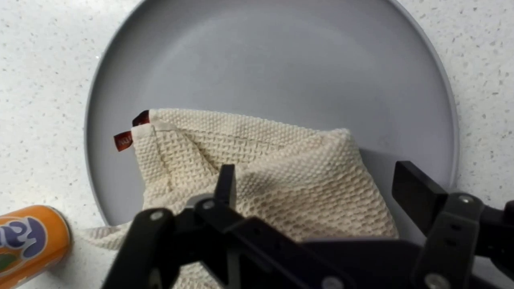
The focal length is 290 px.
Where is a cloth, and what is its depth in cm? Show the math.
Location: (241, 137)
Opposite edges: (137, 160), (379, 193)
Apparent size = √((379 - 137)² + (193 - 160)²) = 244 px
True size ≈ 15.9 cm
Depth = focal length · true size / apparent size = 290 · 15.9 / 244 = 18.9 cm
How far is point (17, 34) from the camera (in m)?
0.249
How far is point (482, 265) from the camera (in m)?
0.199
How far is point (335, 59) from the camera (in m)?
0.207
